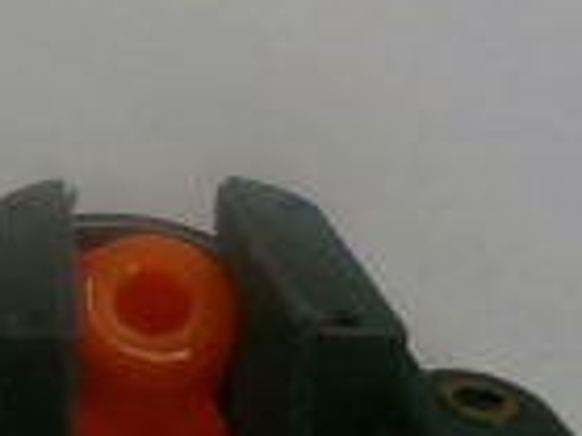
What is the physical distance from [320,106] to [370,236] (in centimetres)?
3.1

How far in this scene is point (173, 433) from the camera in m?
0.093

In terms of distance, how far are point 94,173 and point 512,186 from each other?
7.5cm

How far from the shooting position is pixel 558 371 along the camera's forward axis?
156 millimetres

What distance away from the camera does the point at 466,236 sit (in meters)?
0.169

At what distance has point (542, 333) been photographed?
0.160 metres

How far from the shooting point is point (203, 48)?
0.186 m

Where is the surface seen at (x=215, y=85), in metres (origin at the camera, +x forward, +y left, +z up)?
(0.180, 0.015, 0.026)

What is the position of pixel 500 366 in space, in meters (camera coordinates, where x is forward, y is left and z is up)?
(0.154, -0.031, -0.023)

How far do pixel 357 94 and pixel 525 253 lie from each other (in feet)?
0.141

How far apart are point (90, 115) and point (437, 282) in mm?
68

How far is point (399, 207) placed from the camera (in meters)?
0.170

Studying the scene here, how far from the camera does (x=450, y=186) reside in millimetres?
175

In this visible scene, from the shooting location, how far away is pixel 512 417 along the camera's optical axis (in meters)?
0.074

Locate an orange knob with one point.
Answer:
[152, 324]
